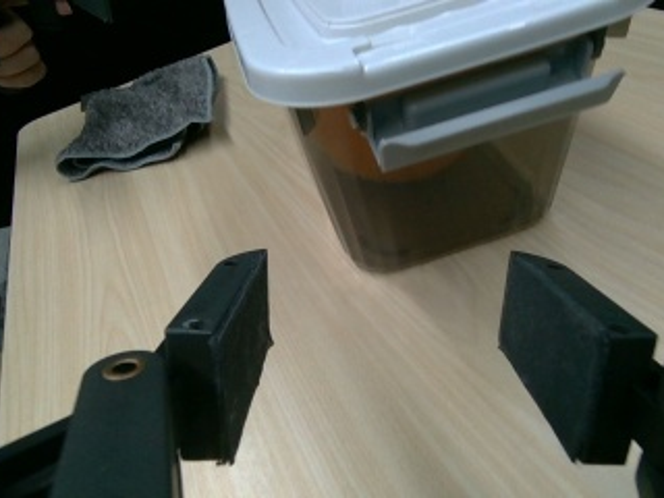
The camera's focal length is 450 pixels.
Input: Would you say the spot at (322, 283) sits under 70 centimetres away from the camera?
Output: Yes
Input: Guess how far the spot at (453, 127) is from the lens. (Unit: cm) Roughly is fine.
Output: 15 centimetres
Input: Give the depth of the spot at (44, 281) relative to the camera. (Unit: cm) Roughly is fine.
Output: 32 centimetres
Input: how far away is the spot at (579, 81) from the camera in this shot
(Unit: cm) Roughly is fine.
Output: 16 centimetres
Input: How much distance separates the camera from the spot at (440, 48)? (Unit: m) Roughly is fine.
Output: 0.15 metres
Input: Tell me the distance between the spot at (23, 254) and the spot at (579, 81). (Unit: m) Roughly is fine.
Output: 0.38 metres
